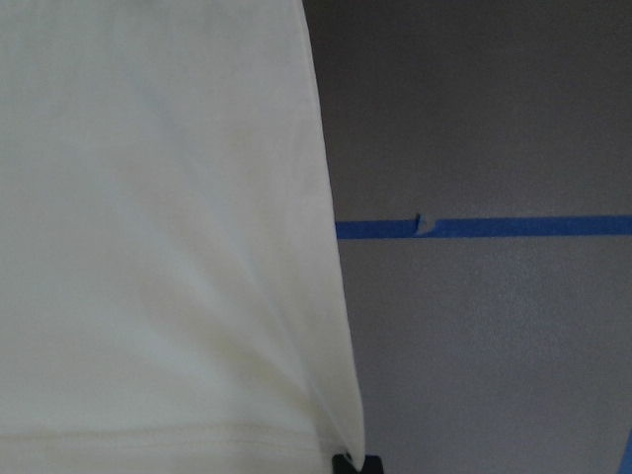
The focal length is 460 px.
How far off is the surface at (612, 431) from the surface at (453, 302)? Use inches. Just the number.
5.0
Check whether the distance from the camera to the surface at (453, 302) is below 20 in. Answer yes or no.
Yes.
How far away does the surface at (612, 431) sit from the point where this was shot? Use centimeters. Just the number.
26.4
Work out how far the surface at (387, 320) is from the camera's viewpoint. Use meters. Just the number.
0.256
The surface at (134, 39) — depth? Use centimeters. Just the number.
20.1
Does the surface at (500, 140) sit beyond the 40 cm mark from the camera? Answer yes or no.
No.
